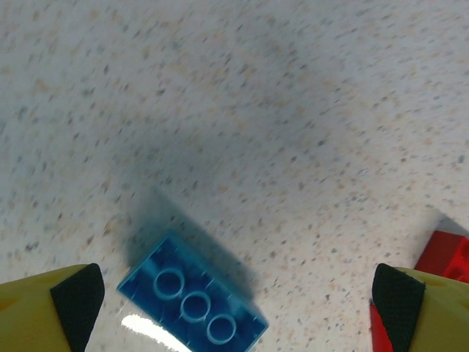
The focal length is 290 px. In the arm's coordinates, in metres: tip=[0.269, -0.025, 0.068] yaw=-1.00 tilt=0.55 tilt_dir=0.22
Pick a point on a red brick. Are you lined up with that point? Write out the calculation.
Red brick: pixel (447, 257)
Spot straight below the gripper: (215, 245)
Gap right in the picture: about 0.127 m
Gap up in the picture: about -0.008 m
Picture right, in the arm's axes = (cos(yaw), sin(yaw)) = (cos(-1.00), sin(-1.00)) = (0.540, -0.841)
Picture up, in the arm's axes = (-sin(yaw), cos(yaw)) = (0.841, 0.540)
Move = gap right * picture right + gap up * picture up = 0.127 * (0.540, -0.841) + (-0.008) * (0.841, 0.540) = (0.062, -0.111) m
New position = tip + move = (0.269, -0.025) + (0.062, -0.111) = (0.331, -0.136) m
Distance to move = sqrt(0.062^2 + (-0.111)^2) = 0.127 m
Lined up (within 0.02 m)? 0.127 >= 0.02, so no
